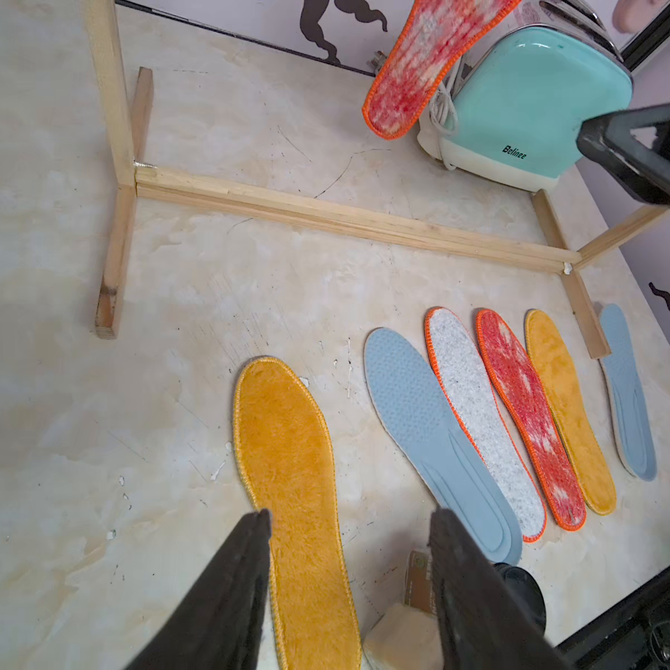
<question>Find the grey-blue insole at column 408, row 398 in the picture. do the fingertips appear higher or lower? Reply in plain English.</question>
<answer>In the picture, the fingertips appear lower than the grey-blue insole at column 408, row 398.</answer>
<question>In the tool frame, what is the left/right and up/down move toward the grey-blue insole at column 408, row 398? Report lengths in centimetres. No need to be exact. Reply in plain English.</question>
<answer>Move 7 cm right and 15 cm down.</answer>
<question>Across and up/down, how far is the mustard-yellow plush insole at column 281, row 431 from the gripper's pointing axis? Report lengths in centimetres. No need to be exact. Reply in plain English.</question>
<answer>You'd move 5 cm left and 13 cm down.</answer>
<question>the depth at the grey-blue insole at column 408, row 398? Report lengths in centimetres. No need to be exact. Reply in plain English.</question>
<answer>Roughly 38 cm.</answer>
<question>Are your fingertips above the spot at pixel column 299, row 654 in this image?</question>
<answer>Yes.</answer>
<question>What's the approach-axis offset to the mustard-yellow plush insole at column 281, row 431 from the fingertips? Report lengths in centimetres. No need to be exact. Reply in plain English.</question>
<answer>I'd say 18 cm.</answer>
